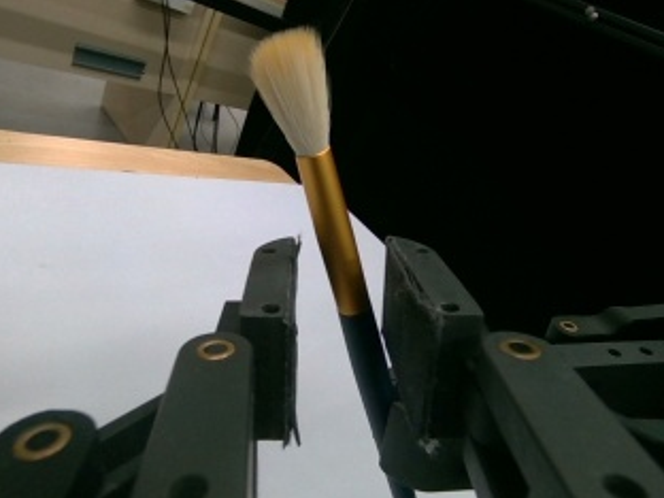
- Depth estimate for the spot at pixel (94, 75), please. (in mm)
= 1333
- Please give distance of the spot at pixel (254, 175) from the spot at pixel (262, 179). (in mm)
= 12
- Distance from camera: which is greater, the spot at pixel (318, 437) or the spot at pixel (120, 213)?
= spot at pixel (120, 213)
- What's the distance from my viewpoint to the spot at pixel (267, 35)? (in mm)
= 1626
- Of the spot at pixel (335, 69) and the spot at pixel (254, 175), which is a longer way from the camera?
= spot at pixel (335, 69)
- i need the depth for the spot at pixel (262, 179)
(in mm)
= 601
